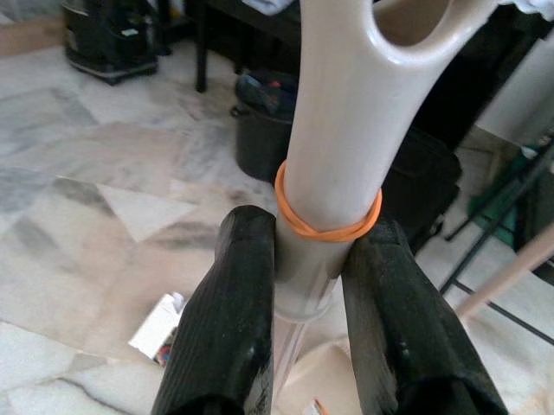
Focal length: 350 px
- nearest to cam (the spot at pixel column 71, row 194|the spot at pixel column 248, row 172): the spot at pixel column 71, row 194
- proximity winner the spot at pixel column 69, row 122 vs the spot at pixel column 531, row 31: the spot at pixel column 531, row 31
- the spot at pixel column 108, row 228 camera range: 38.0 inches
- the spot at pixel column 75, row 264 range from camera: 34.8 inches
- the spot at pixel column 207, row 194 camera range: 43.9 inches
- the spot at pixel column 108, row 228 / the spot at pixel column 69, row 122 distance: 19.5 inches
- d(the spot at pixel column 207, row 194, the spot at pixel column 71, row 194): 15.1 inches
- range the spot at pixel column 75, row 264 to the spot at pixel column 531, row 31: 49.8 inches
